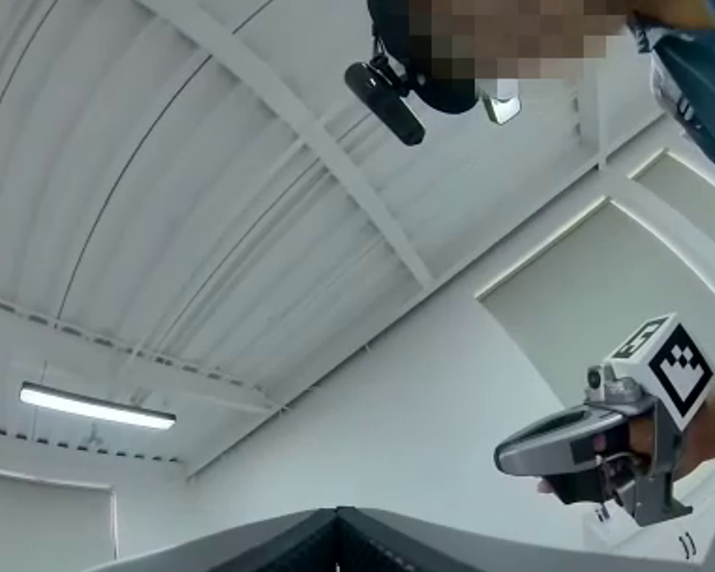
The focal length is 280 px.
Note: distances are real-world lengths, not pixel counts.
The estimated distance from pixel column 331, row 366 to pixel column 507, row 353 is 1.4 m.
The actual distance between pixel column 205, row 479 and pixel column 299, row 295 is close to 2.9 m.
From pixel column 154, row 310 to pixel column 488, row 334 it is 2.3 m.
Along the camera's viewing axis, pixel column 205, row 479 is 2.8 m out.
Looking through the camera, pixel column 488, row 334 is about 2.0 m away.
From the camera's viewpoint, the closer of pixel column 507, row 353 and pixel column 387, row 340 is pixel column 507, row 353.
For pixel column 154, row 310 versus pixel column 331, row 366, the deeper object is pixel column 331, row 366.
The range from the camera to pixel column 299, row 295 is 2.1 m.
